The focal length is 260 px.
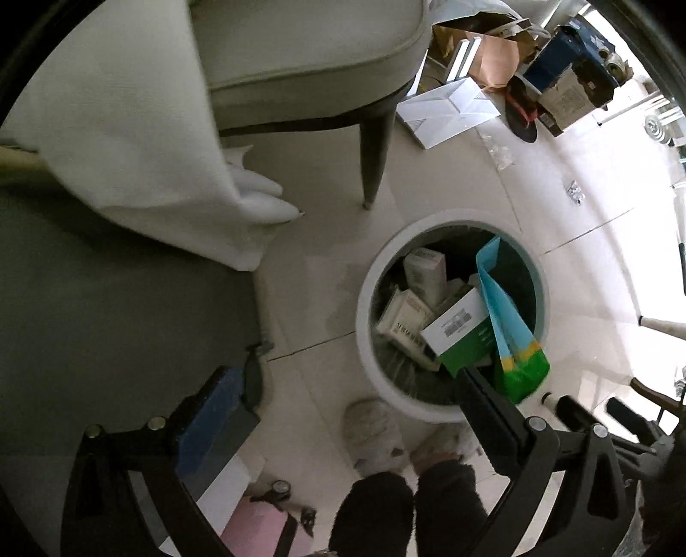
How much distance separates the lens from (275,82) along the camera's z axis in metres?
0.104

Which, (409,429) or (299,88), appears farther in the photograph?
(409,429)

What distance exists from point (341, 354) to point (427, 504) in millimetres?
372

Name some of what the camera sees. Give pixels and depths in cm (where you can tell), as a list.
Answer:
- draped white cloth (129, 142)
- dark leg (373, 154): 25.7 cm
- round white trash bin (365, 317): 27.6 cm

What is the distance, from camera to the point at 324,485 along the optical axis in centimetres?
58.2

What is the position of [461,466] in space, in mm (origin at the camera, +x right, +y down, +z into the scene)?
(254, 388, 439)

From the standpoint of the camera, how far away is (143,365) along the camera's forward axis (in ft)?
0.720

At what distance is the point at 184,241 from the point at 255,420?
1.197 feet

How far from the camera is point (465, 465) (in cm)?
44.2

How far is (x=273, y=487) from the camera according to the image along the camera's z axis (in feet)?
1.850

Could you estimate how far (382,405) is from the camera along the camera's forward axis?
1.740ft

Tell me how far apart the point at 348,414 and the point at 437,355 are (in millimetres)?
335

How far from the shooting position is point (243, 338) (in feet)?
1.570

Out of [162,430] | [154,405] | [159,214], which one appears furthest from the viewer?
[154,405]

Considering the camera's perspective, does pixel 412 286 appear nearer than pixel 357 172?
Yes

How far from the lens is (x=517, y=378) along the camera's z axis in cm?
21.8

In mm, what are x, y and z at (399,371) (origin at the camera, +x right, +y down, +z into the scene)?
(71, 109, 333)

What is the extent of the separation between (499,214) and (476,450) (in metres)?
0.557
